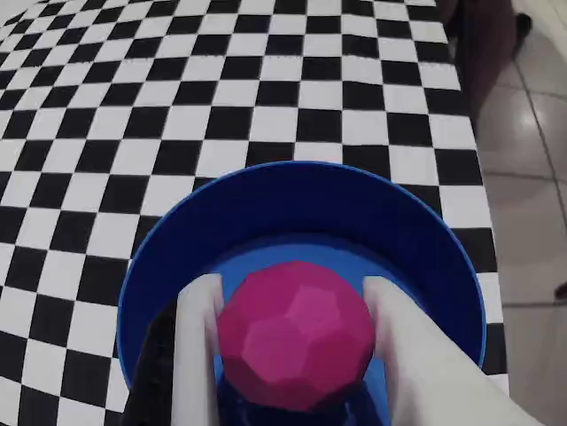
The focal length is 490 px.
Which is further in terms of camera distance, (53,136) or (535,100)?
(535,100)

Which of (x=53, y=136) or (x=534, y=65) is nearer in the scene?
(x=53, y=136)

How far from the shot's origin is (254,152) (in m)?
0.205

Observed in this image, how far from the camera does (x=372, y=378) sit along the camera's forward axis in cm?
15.4

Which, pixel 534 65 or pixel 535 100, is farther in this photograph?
pixel 534 65

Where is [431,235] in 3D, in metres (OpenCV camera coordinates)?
(0.035, 0.008, 0.149)

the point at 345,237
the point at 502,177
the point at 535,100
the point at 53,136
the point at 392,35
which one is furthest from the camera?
the point at 535,100

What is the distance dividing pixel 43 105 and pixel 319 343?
21.1 centimetres

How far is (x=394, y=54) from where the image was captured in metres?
0.247

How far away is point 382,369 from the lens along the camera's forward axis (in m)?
0.156

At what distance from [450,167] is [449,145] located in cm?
1.3

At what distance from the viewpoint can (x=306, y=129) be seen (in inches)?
8.40

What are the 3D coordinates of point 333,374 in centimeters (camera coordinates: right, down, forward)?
(0.3, 3.4, 9.4)

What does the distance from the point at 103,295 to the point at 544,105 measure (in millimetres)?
1074

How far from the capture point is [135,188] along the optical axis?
19.1 cm

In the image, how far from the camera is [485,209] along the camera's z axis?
195 mm

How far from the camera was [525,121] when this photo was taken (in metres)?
0.966

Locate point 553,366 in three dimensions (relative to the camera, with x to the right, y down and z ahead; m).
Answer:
(0.389, 0.258, 0.676)

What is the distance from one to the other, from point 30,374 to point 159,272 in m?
0.074

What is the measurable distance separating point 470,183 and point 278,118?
90 mm

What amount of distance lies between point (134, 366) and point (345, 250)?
0.296ft

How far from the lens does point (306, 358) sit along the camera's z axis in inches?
3.61

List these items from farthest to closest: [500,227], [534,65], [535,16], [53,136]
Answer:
[535,16], [534,65], [500,227], [53,136]
